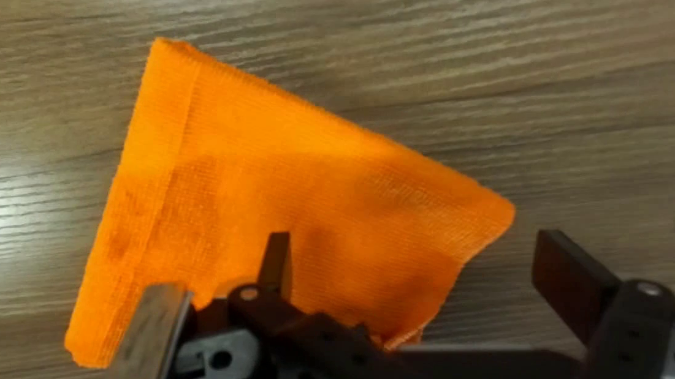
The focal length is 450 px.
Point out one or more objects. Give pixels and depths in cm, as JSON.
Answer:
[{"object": "cloth", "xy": [310, 187], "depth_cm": 16.6}]

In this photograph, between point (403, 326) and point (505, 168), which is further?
point (505, 168)

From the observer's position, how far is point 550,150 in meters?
0.21

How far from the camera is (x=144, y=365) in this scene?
0.291 ft

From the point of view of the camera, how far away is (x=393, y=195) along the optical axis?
166mm

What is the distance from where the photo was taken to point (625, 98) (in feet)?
0.65

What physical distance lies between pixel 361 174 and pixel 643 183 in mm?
142

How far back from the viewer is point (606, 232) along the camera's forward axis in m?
0.22

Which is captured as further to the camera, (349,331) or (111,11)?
(111,11)

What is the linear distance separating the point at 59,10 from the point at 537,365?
21.5cm

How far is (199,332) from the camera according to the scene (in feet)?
0.35

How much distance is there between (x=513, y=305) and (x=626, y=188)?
0.08 meters

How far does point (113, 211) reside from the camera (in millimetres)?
168

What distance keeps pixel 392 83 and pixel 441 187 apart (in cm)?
5.8

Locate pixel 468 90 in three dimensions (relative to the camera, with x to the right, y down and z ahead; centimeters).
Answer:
(5.7, -4.3, 19.8)

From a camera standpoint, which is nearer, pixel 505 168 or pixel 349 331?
pixel 349 331

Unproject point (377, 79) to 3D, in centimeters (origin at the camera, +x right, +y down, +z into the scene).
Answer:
(1.7, -4.8, 19.6)

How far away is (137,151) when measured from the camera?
0.535 ft
